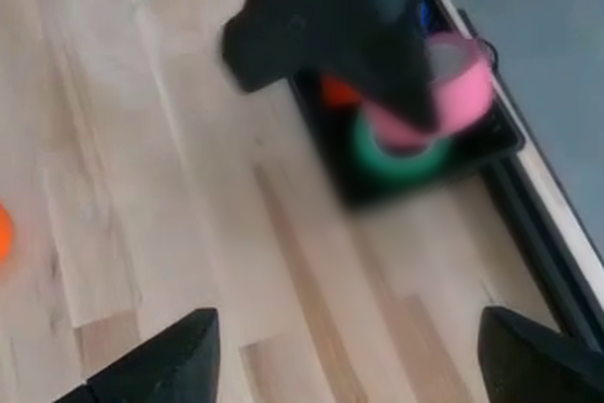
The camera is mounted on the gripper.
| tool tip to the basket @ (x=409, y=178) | 0.255 metres. |
